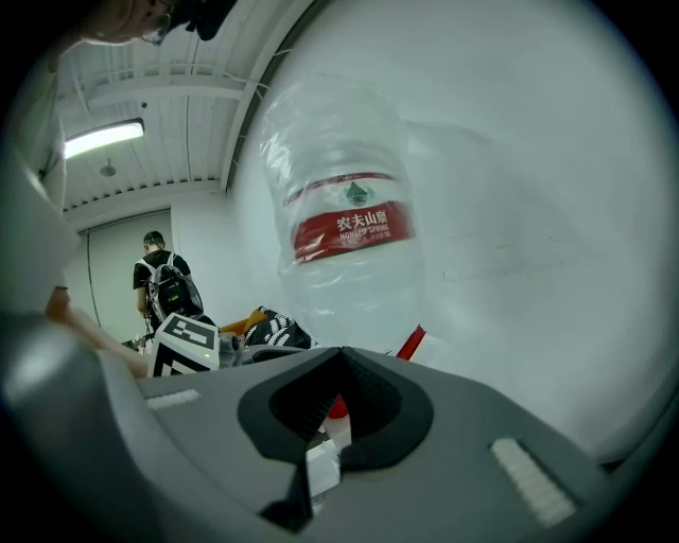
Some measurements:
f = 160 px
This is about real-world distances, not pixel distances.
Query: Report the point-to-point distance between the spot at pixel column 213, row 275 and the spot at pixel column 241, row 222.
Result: 0.98 m
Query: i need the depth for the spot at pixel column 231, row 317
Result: 2.26 m
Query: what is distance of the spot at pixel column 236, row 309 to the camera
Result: 2.31 m
